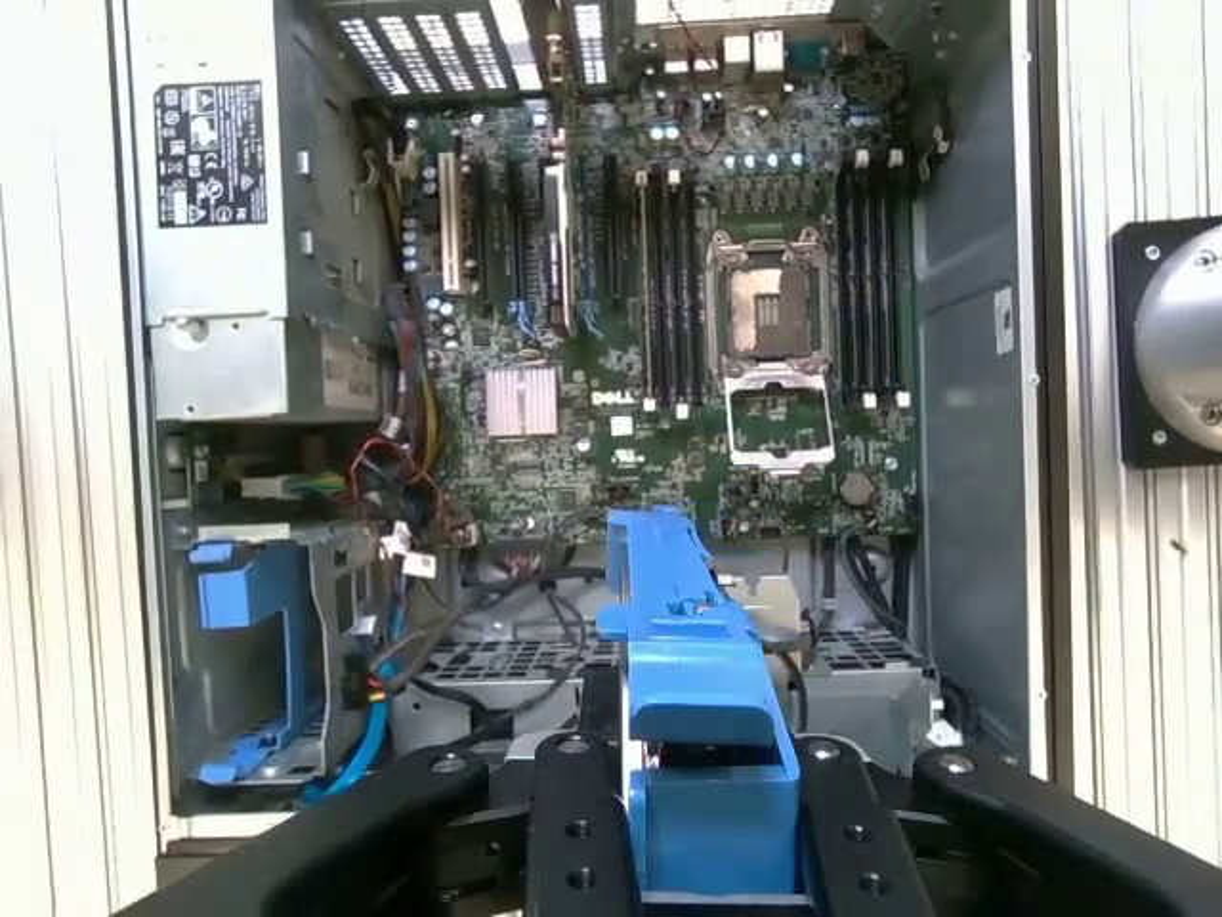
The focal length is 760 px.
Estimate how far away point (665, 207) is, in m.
0.47
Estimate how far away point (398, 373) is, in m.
0.49
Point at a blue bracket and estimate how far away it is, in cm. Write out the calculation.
Position in the image: (715, 826)
Edges: (629, 713), (774, 690)
Apparent size = √((774 − 629)² + (713 − 690)²) = 147 px
Actual size ≈ 2.0 cm
Depth = focal length × actual size ÷ apparent size = 760 × 2.0 ÷ 147 = 10.3 cm
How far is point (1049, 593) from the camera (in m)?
0.33
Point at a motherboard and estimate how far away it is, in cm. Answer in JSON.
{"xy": [659, 276], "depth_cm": 47.7}
